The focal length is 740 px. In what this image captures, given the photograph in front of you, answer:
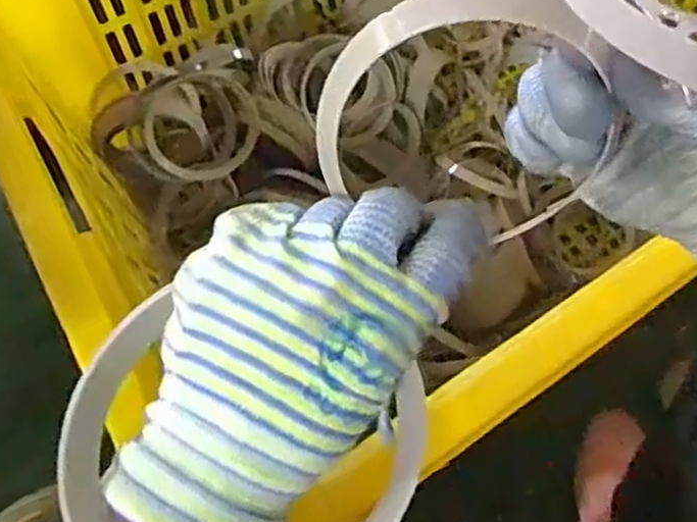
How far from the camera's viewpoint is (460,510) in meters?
0.78

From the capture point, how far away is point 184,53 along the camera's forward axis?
0.85 m

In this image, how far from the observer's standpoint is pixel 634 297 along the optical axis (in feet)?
1.42

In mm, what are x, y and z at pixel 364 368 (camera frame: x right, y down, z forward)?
(6, 31, 238)

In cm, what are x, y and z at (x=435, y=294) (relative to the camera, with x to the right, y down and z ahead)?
(3.0, 1.0, 25.0)

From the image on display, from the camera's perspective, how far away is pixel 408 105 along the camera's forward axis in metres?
0.87

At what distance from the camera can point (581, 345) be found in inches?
17.12

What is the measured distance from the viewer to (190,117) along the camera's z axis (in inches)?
31.71

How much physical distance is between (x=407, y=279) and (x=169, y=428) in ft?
0.30

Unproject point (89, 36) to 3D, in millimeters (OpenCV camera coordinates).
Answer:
(-265, -235, 763)

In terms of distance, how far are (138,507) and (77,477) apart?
22 mm

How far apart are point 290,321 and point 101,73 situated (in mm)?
653

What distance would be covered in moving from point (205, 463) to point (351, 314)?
68mm

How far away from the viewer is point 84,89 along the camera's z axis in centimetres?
79.1

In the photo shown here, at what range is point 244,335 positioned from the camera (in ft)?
0.80

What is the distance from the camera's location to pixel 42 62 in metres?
0.75
